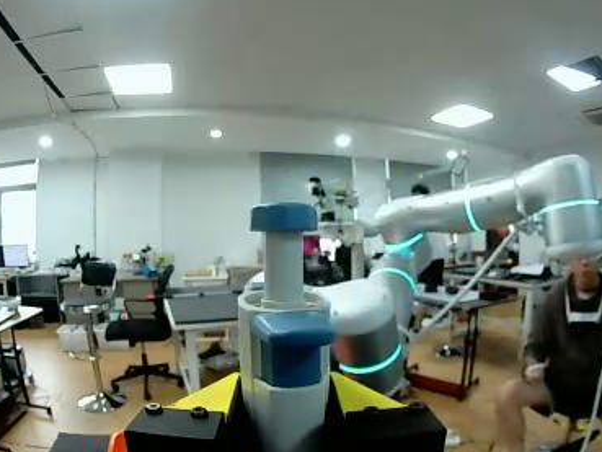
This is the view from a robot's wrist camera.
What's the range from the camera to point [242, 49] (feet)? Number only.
8.2
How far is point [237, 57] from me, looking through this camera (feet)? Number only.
8.7
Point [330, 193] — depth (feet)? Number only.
8.2
